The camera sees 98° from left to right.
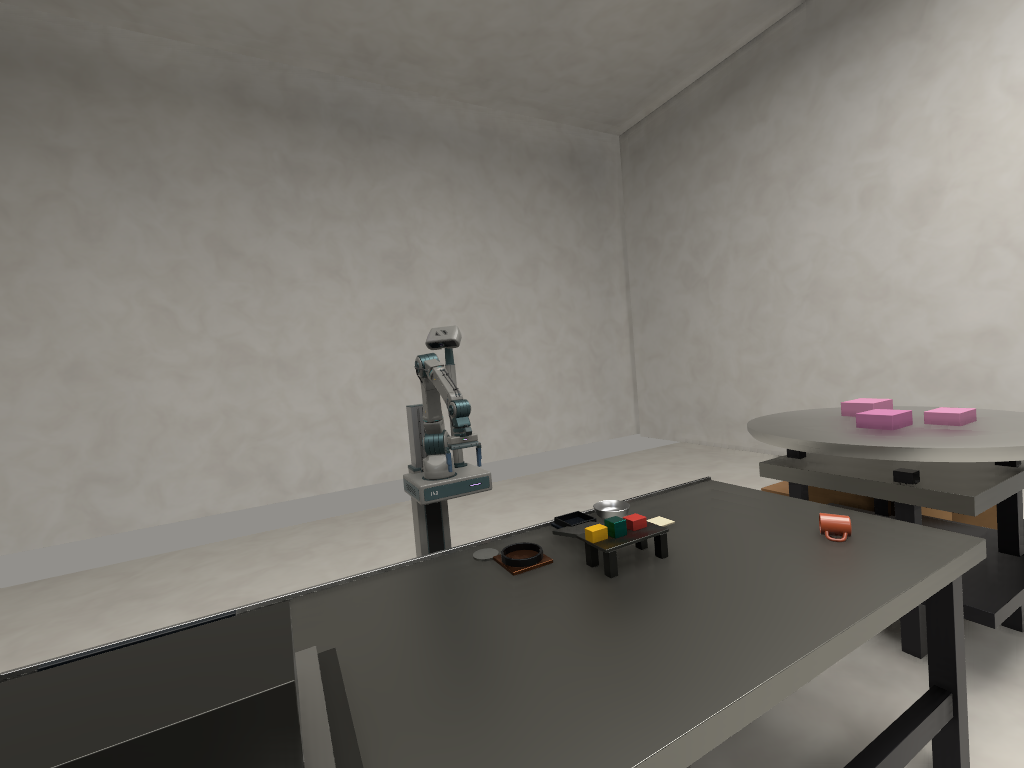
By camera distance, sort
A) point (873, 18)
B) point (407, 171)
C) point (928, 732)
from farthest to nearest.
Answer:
point (407, 171) > point (873, 18) > point (928, 732)

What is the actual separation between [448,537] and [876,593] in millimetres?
1726

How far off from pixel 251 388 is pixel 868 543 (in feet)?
19.108

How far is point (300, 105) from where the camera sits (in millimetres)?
5640

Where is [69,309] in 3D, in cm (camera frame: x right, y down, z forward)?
(-455.5, -76.7, 462.4)

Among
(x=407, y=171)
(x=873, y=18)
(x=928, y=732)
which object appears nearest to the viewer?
(x=928, y=732)

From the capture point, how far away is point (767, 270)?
18.723 ft

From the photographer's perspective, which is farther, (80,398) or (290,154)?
(290,154)

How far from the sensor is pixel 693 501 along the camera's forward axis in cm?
196.2

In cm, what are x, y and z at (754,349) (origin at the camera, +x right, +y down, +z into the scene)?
(321.6, -45.8, 595.7)

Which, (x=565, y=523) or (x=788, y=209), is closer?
(x=565, y=523)

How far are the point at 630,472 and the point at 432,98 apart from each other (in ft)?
19.281

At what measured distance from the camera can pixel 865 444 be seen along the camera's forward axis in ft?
6.212

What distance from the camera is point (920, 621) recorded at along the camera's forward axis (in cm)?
197.4

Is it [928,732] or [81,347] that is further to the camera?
[81,347]

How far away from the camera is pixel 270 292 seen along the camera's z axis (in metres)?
5.478

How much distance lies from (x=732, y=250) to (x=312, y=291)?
5.579m

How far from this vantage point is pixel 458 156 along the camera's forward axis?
6.627 m

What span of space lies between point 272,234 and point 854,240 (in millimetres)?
6657

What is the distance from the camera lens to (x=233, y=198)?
5301 mm

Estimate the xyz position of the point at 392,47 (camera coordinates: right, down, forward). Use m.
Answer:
(-1.394, -3.926, 5.240)

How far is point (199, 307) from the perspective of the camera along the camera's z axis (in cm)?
514.2

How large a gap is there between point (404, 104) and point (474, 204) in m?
1.595
